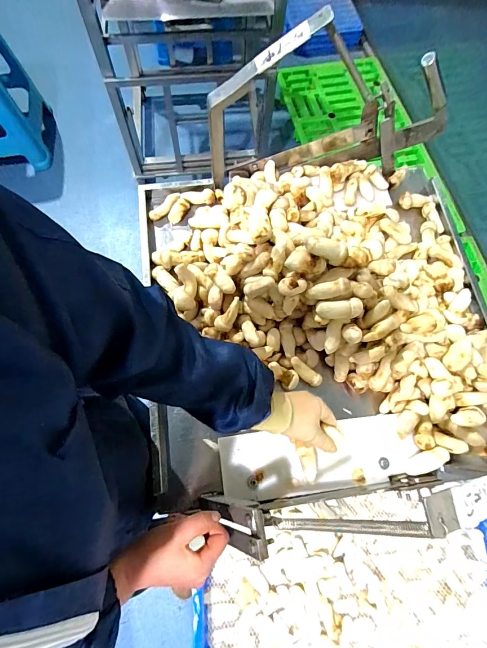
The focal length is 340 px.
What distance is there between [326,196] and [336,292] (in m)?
0.27

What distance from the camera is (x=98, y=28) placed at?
1.08 metres

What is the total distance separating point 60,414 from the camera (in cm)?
19.6

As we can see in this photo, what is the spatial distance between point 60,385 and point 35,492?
59mm

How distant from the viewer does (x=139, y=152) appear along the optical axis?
145.4 centimetres

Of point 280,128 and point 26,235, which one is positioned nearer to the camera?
point 26,235

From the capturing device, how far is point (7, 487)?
0.17 m

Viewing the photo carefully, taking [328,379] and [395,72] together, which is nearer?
[328,379]

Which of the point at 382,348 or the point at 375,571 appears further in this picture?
the point at 375,571

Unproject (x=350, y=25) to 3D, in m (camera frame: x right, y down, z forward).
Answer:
(0.518, -1.446, 1.711)

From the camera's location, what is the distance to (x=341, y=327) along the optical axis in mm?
521

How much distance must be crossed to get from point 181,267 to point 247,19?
3.089ft

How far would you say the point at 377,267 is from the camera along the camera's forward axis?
20.79 inches

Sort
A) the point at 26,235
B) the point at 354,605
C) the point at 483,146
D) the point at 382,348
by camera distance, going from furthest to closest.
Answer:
the point at 483,146, the point at 354,605, the point at 382,348, the point at 26,235

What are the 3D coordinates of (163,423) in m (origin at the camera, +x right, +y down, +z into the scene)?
(-0.127, 0.158, 0.539)

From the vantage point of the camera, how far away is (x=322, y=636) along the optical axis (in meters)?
0.61

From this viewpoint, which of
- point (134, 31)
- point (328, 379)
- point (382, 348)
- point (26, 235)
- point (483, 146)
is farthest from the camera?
point (483, 146)

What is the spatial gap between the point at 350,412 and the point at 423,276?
27.3cm

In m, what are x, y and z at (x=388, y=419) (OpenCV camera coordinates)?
(0.226, 0.151, 0.539)

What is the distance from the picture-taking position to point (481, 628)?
0.64m

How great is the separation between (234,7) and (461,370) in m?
1.10

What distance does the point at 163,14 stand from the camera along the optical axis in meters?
0.97

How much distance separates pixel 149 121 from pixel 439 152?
1343 mm
